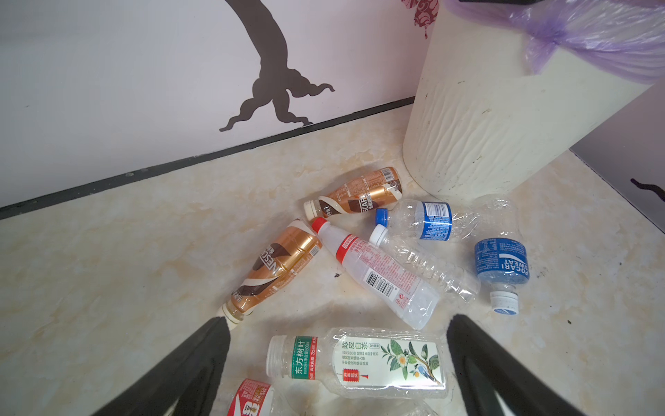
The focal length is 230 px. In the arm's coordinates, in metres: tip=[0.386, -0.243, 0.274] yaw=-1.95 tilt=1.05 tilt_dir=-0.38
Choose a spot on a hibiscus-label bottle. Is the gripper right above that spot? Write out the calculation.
Hibiscus-label bottle: pixel (363, 361)
Going straight down, the gripper lands at: (332, 352)
Gap right in the picture ≈ 0.036 m
Gap up in the picture ≈ -0.008 m
Picture right, in the arm's axes = (cos(yaw), sin(yaw)) = (cos(-1.95), sin(-1.95)) = (-0.370, -0.929)
Picture up, in the arm's axes = (-sin(yaw), cos(yaw)) = (0.929, -0.370)
Move = gap right × picture right + gap up × picture up = 0.036 × (-0.370, -0.929) + (-0.008) × (0.929, -0.370) = (-0.021, -0.030) m
Goal = tip + move = (0.386, -0.243) + (-0.021, -0.030) = (0.365, -0.273) m
Distance to move = √((-0.021)² + (-0.030)²) = 0.037 m
Lined up (within 0.02 m)? 0.037 ≥ 0.02, so no
